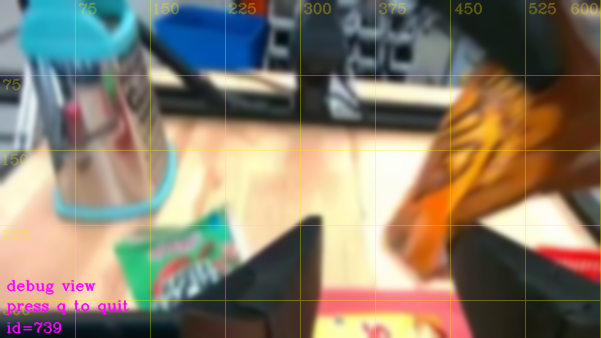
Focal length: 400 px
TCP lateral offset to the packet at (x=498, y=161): Right by 34 millimeters.
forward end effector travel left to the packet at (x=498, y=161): 12 millimeters.
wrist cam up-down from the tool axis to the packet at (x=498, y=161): Up by 16 millimeters.
